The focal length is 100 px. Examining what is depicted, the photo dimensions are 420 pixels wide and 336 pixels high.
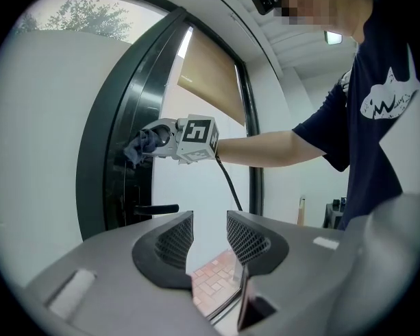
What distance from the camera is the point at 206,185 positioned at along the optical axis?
0.457 meters

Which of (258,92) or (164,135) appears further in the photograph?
(258,92)

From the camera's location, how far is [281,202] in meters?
0.722

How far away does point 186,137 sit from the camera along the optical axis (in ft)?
0.606

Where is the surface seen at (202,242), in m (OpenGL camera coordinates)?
(-0.033, -0.338, -0.413)

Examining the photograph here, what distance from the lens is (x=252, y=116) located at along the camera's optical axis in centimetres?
82.4

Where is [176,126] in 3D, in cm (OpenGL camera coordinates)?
(-7.5, 9.4, -22.1)

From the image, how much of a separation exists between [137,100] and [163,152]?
0.185 meters

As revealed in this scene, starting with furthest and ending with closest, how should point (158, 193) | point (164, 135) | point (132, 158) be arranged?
point (158, 193) → point (164, 135) → point (132, 158)

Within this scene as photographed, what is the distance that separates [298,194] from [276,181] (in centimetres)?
20.2

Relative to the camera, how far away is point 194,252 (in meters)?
0.379

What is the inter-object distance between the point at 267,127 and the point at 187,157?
0.876 meters

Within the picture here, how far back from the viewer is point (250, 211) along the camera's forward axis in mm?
763

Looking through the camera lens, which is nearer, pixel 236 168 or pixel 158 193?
pixel 158 193

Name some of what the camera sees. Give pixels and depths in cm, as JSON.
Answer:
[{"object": "lever handle", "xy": [154, 210], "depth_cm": 23.0}]

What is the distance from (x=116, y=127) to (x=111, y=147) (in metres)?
0.050

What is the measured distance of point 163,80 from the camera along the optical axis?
0.307 metres

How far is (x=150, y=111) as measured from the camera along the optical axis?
0.275 metres
